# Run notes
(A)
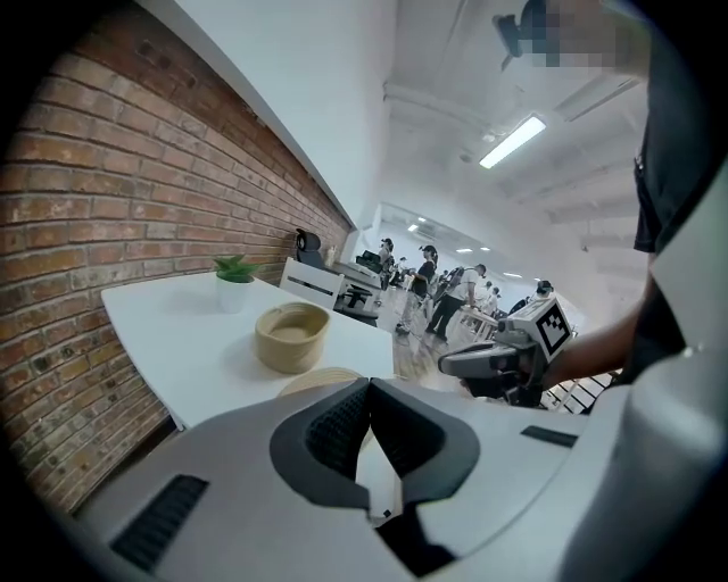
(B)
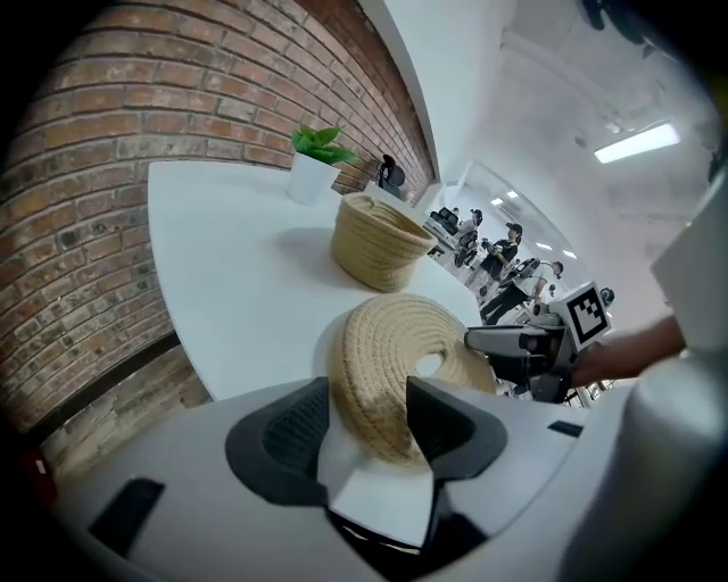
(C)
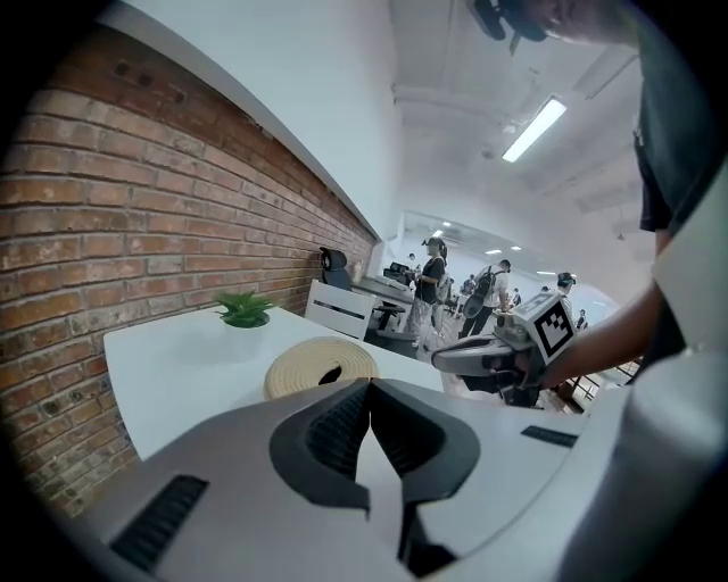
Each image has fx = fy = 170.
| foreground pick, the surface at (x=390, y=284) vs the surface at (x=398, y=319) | The surface at (x=398, y=319). |
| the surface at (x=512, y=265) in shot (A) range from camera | 3.39 meters. |
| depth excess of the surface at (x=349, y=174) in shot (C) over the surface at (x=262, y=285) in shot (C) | 0.26 meters. |
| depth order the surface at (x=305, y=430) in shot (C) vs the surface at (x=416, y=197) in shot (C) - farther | The surface at (x=416, y=197) in shot (C). |
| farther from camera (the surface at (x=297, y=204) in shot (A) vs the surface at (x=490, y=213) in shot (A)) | The surface at (x=490, y=213) in shot (A). |
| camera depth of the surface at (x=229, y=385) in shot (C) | 0.26 meters. |
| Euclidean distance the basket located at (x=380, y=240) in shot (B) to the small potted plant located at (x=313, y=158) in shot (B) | 0.27 meters. |
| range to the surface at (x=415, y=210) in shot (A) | 3.14 meters. |
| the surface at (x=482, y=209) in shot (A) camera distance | 2.98 meters. |
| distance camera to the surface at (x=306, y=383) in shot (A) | 0.29 meters. |
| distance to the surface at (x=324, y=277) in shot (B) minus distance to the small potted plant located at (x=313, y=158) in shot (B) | -0.09 meters. |
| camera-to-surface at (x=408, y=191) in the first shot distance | 3.03 meters. |
